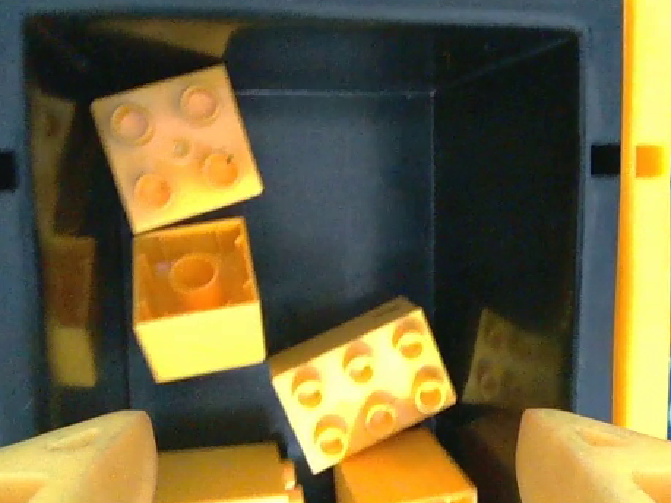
Which side of the yellow brick near [370, 377] are the jaws on in the picture, left or right?
a. right b. left
Answer:
b
Does a forward translation of 40 millimetres leave the gripper's fingertips short of the point level with the yellow brick near [370, 377]?
a. Yes b. No
Answer:
a
